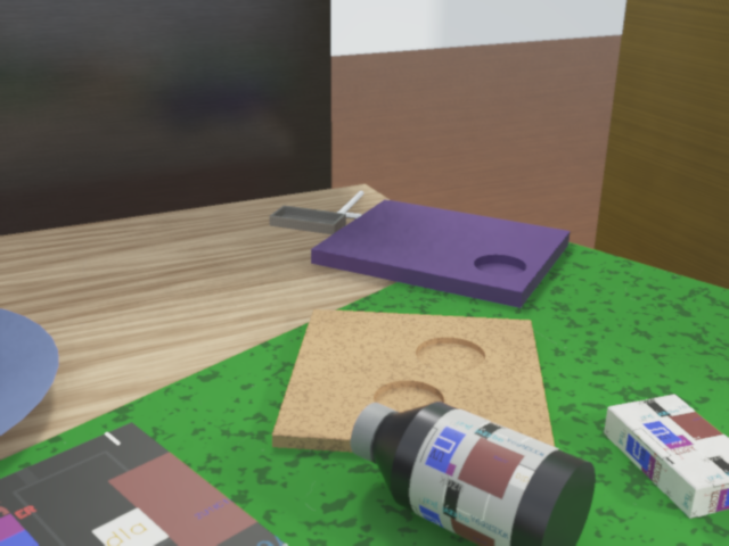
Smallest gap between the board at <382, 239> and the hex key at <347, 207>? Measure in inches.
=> 0.4
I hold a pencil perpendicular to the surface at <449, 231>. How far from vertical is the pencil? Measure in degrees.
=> 0
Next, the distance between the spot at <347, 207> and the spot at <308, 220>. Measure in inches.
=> 2.0
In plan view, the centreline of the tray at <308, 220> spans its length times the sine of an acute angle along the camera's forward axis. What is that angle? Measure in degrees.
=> 20
